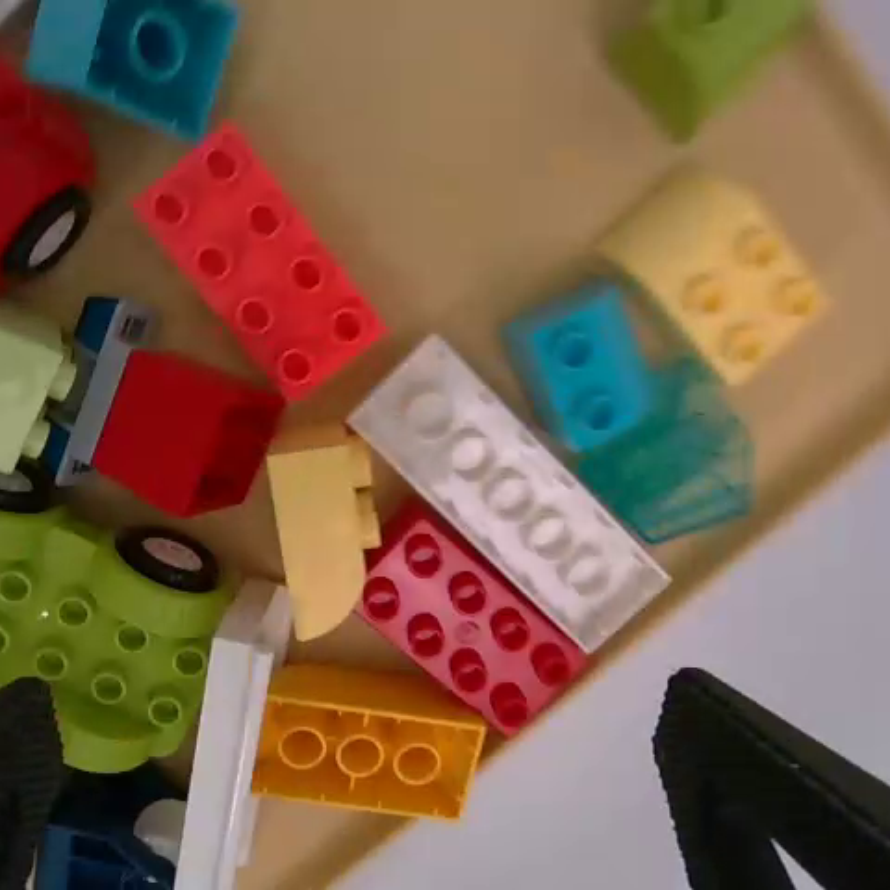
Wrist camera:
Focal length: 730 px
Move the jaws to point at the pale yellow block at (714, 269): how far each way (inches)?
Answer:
right by 3.5; up by 1.3
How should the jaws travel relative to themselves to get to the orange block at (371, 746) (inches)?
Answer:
right by 0.1; down by 3.6; forward by 3.0
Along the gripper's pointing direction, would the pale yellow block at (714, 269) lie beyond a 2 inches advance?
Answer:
yes
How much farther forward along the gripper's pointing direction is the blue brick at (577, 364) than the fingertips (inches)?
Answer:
3.8
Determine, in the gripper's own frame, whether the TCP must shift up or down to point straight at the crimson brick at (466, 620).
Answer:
down
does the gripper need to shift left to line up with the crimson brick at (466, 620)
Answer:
no
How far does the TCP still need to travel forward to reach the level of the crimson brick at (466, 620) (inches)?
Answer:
3.4
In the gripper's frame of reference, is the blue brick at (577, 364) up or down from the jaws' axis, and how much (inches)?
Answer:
up by 0.6
